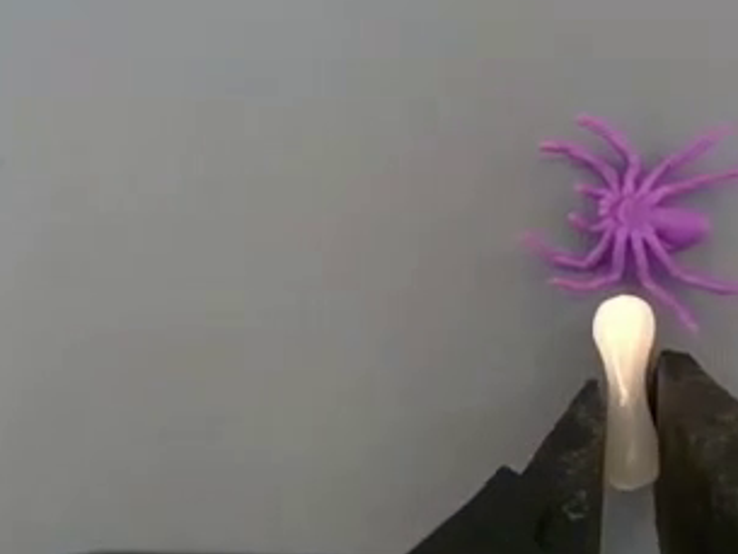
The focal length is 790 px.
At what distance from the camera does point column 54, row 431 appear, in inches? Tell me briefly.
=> Somewhere near 4.4 inches.
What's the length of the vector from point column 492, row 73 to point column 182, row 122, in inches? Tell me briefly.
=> Approximately 1.7 inches.
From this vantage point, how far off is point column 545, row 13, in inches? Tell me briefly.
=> Roughly 4.3 inches from the viewpoint.
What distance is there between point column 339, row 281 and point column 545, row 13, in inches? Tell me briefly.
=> 1.9 inches
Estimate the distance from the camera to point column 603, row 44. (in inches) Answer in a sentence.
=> Its depth is about 4.2 inches.
